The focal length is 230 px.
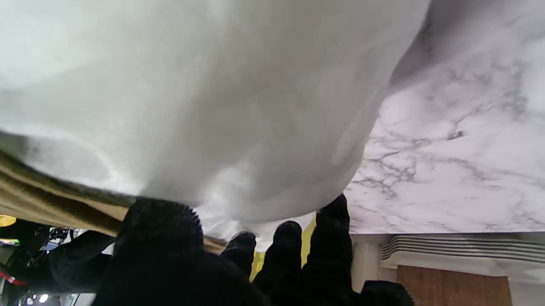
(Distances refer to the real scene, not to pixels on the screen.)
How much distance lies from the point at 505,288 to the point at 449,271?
7.1cm

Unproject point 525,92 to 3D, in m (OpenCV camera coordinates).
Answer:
(0.164, -0.045, 0.145)

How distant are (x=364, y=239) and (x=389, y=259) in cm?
6.6

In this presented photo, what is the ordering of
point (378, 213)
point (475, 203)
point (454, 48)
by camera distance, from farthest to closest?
point (378, 213) → point (475, 203) → point (454, 48)

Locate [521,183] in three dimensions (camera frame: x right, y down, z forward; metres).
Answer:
(0.256, 0.021, 0.229)

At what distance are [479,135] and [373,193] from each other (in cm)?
14.9

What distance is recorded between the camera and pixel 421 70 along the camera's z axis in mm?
147

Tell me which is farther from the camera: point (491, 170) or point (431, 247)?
point (431, 247)

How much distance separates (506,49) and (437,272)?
16.67 inches

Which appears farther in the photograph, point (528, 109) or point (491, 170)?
point (491, 170)

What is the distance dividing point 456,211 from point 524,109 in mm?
205

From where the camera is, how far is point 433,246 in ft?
1.381

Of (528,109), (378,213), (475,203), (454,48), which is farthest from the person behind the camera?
(378,213)

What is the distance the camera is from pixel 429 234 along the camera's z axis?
42.9cm

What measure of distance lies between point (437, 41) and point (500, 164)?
0.160 m

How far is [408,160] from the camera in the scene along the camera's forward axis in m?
0.235

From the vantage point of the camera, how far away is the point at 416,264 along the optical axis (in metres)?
0.436

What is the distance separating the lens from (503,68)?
0.134m

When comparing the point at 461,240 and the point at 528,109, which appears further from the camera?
the point at 461,240

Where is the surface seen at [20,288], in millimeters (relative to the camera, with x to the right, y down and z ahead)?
(-258, 132, 236)

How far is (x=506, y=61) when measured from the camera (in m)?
0.131

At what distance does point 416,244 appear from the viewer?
444 mm

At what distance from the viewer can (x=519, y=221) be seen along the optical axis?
30.0 centimetres
